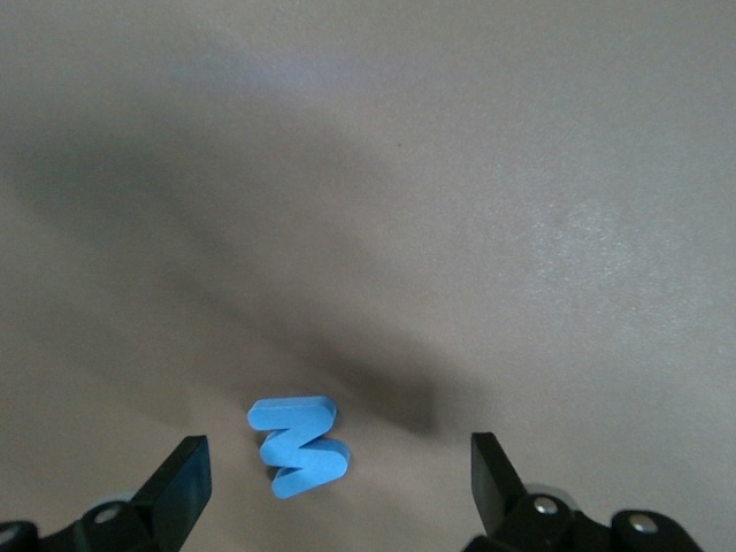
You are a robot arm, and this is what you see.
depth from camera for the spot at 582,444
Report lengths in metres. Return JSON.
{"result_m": 0.168}
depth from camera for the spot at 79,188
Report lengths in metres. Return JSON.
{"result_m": 0.160}
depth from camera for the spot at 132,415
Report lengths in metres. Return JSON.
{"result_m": 0.175}
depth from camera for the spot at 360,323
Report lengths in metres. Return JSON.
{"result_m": 0.163}
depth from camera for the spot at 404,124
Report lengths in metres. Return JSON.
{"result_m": 0.151}
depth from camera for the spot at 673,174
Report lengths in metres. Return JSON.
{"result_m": 0.149}
